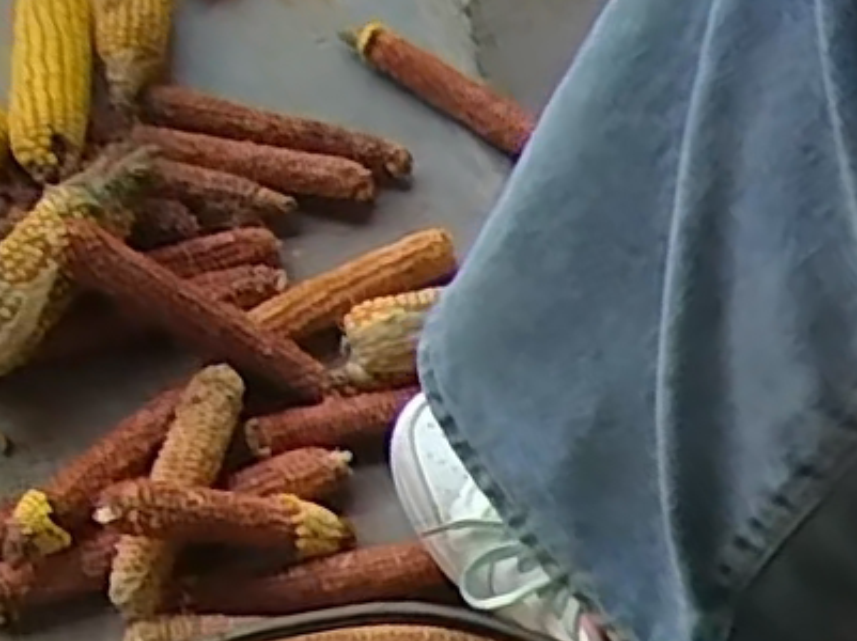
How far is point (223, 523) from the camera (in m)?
0.555
